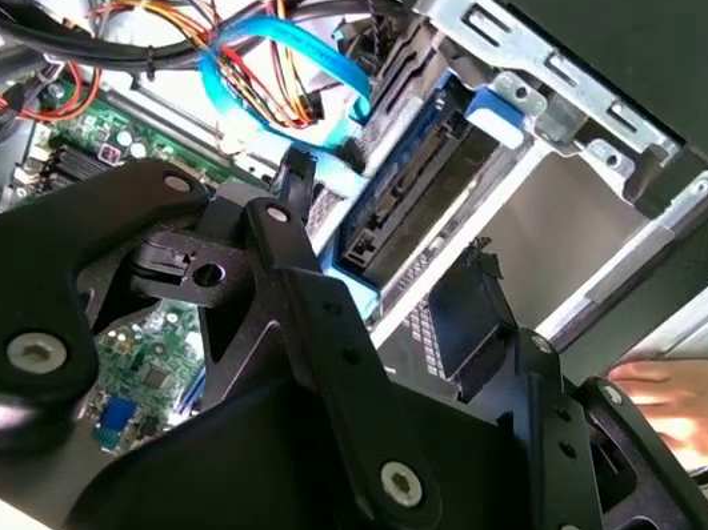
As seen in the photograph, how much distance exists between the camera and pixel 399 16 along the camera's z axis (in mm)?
235

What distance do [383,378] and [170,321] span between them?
329 mm

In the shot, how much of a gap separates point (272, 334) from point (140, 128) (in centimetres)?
25.7

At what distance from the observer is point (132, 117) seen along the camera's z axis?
30.3 centimetres

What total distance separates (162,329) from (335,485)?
1.147 ft

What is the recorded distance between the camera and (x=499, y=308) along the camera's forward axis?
5.06 inches

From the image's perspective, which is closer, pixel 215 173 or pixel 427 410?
pixel 427 410

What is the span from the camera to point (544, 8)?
12.3cm

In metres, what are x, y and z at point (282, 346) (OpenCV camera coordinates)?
(-0.012, 0.014, 0.091)

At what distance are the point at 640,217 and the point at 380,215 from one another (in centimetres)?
8.2

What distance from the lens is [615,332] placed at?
173 mm

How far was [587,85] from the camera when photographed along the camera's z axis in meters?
0.137

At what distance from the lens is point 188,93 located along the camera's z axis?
0.990ft

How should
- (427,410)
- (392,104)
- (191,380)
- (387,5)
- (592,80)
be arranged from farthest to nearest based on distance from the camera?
(191,380), (387,5), (392,104), (592,80), (427,410)

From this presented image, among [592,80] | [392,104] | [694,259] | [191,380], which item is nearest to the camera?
[592,80]

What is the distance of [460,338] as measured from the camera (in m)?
0.132

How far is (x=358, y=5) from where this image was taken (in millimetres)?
217

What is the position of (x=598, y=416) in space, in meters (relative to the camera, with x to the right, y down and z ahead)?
(0.051, 0.032, 0.110)

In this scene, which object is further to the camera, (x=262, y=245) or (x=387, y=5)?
(x=387, y=5)

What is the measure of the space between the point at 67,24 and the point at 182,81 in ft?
0.228

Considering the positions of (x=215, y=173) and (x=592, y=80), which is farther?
(x=215, y=173)

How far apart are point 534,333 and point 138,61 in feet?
0.696

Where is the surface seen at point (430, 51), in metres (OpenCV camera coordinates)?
(0.027, -0.076, 0.187)
